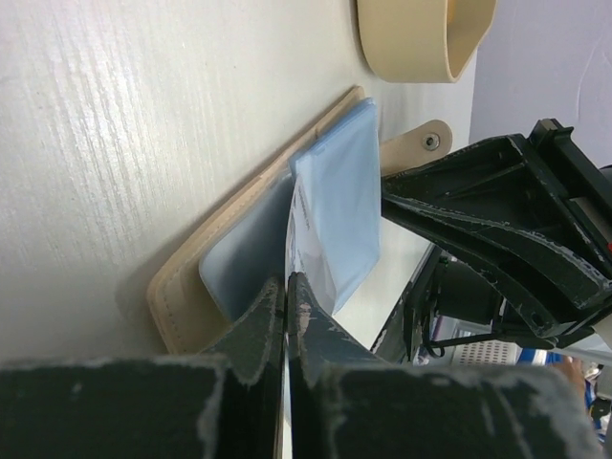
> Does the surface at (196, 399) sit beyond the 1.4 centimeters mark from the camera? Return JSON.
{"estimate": true}
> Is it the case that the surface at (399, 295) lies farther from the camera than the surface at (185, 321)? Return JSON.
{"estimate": true}
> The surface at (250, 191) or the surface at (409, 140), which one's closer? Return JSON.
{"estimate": "surface at (250, 191)"}
